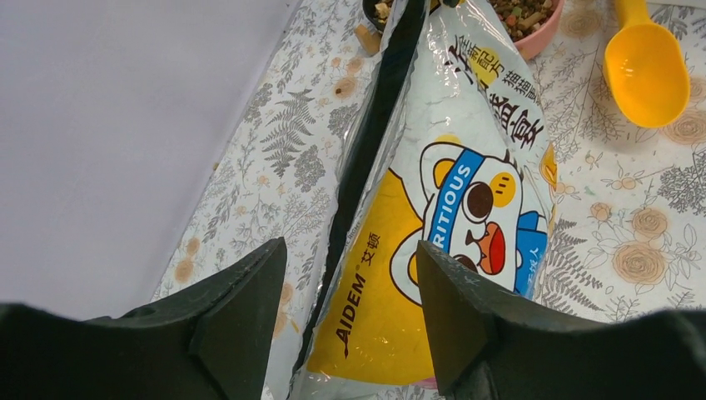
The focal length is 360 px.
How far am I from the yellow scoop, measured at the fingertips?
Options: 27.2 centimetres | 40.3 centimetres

40.3 centimetres

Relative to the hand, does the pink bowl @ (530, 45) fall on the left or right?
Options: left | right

right

